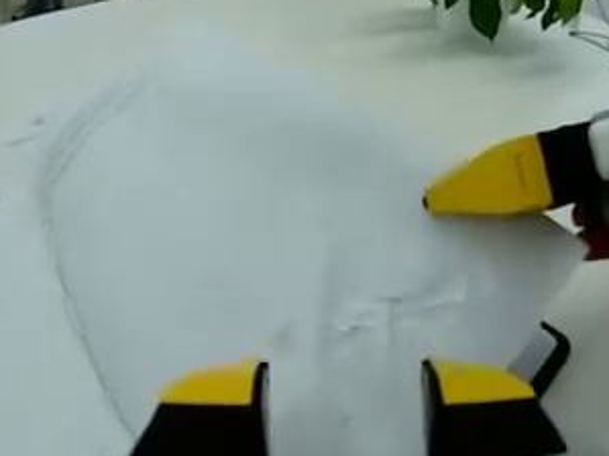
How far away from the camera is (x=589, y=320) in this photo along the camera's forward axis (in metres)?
0.213

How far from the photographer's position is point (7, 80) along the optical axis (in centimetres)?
44.5

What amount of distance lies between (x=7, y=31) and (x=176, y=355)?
82.7cm

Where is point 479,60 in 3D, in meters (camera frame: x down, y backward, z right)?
(-0.249, -0.572, 0.263)

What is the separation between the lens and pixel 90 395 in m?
0.165

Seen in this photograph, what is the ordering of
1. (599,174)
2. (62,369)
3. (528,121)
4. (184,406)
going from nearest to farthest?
(184,406) < (599,174) < (62,369) < (528,121)

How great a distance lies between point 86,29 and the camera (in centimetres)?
62.0

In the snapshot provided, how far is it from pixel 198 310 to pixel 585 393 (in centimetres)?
19.9

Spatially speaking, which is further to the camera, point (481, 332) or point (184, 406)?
point (481, 332)

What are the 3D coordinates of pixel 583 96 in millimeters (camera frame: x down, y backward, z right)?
(-179, -501, 401)

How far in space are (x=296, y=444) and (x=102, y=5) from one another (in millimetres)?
941

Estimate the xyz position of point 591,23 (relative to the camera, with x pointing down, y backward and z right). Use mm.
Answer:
(-666, -1087, 969)

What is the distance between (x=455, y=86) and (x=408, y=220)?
374 mm

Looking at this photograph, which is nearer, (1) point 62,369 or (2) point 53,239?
(1) point 62,369

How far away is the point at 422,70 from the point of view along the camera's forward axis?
51.3 cm

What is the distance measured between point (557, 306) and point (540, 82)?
1.443 feet

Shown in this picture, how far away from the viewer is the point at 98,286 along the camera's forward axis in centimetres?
20.9

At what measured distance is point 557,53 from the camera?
2.217 feet

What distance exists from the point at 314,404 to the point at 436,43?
24.55 inches

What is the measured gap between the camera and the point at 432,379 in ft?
0.323

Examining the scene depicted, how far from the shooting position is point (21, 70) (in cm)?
47.2

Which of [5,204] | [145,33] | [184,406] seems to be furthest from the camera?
[145,33]

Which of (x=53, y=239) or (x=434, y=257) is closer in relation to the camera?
(x=434, y=257)
